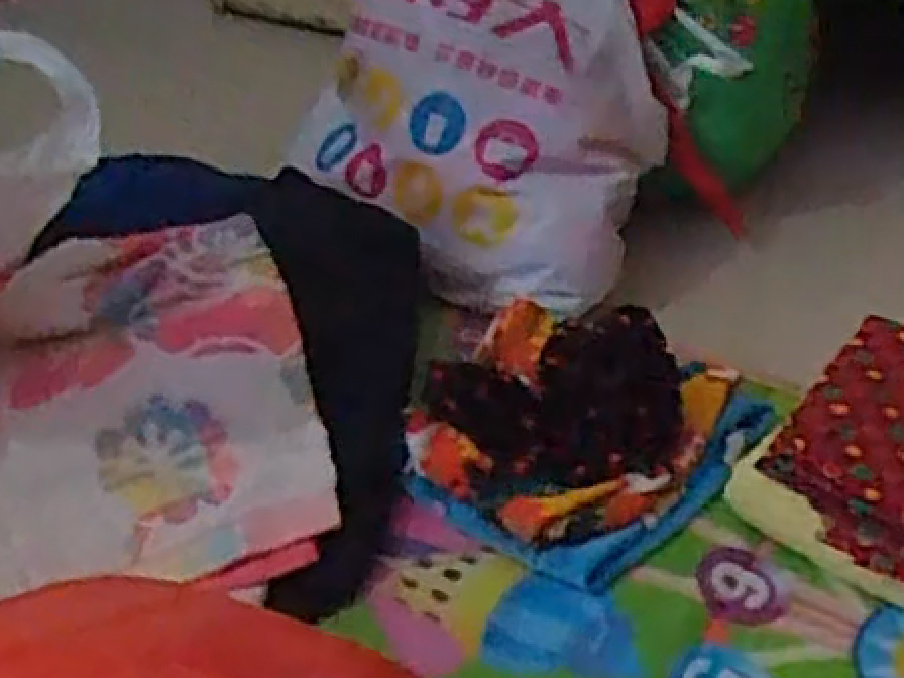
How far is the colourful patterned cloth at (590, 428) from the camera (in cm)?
74.5
